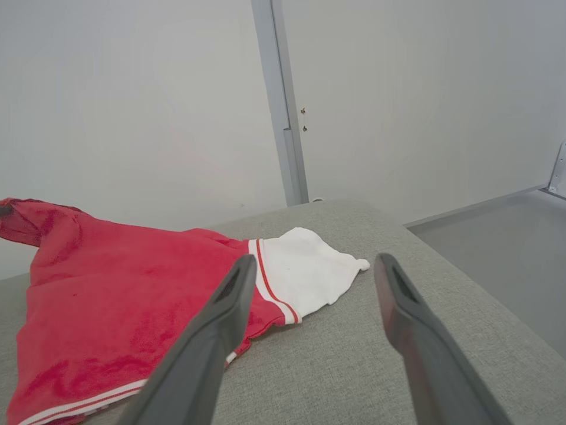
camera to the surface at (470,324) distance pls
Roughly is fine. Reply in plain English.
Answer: Relative to the camera, the surface at (470,324) sits at a depth of 24 cm.
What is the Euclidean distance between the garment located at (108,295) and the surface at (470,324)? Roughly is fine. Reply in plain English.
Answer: Taking depth into account, the garment located at (108,295) and the surface at (470,324) are 35 cm apart.
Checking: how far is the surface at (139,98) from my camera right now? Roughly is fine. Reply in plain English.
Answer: The distance from the camera to the surface at (139,98) is 52 cm.
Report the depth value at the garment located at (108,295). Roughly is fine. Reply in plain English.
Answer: The z-distance from the camera to the garment located at (108,295) is 31 cm.
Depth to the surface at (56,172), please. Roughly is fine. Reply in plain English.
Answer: The depth of the surface at (56,172) is 53 cm.
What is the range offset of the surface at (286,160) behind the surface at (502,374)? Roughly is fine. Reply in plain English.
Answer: With the surface at (502,374) set to zero depth, the surface at (286,160) sits at 48 cm.
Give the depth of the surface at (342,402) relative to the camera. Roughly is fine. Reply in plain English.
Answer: The camera depth at the surface at (342,402) is 21 cm.
